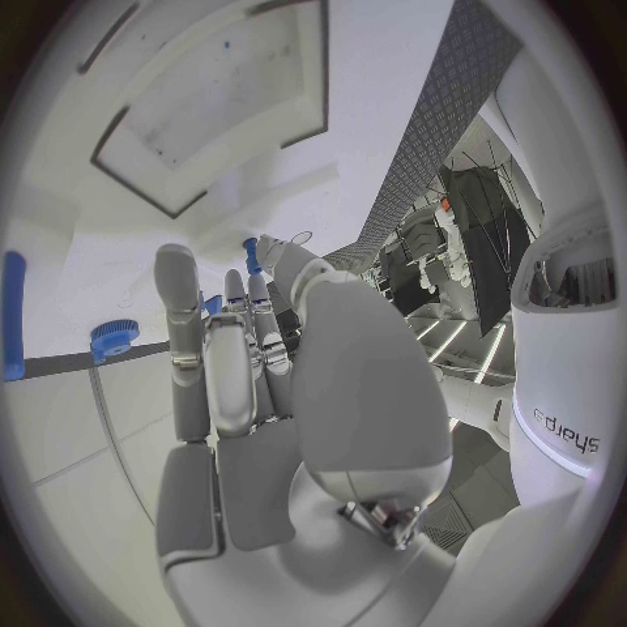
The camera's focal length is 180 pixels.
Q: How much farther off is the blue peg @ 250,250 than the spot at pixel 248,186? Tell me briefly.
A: 4.2 cm more distance.
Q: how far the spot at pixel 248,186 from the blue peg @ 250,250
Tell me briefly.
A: ~4.7 cm
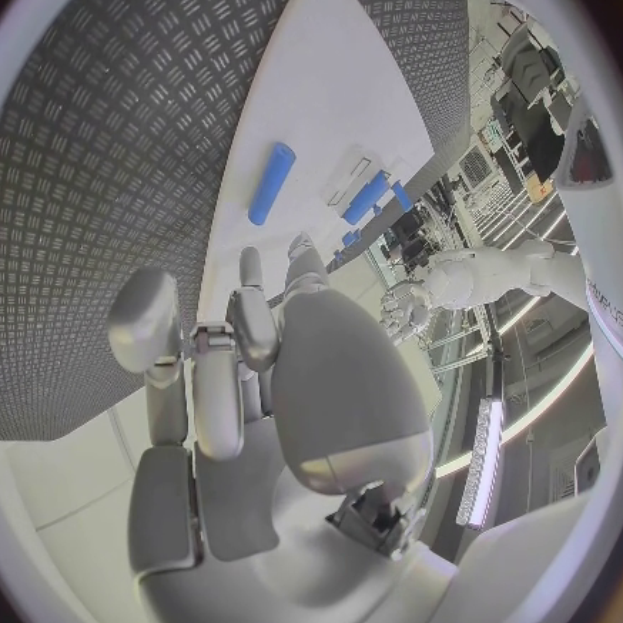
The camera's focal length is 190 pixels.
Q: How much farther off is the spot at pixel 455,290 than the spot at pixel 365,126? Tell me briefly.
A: 23.6 cm more distance.
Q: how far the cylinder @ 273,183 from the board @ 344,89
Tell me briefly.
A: ~7.0 cm
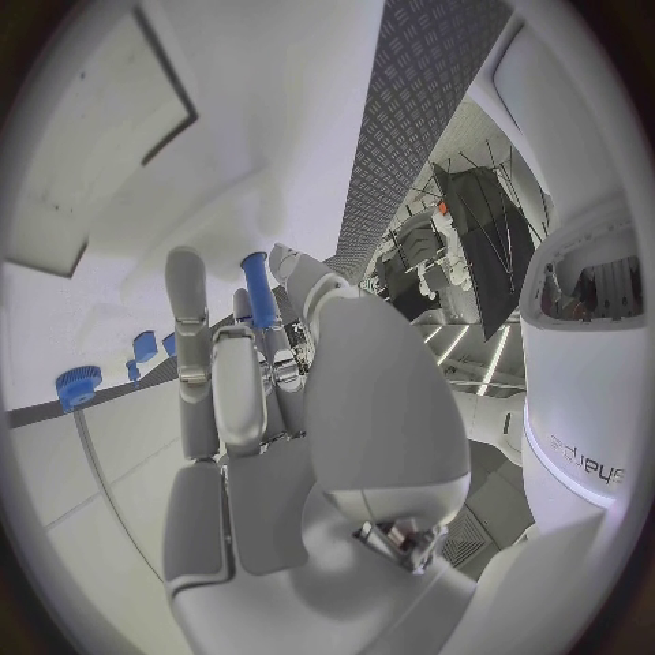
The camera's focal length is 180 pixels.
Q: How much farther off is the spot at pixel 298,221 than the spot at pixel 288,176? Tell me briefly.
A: 4.2 cm more distance.
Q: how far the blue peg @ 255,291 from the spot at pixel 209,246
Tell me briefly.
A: ~3.9 cm
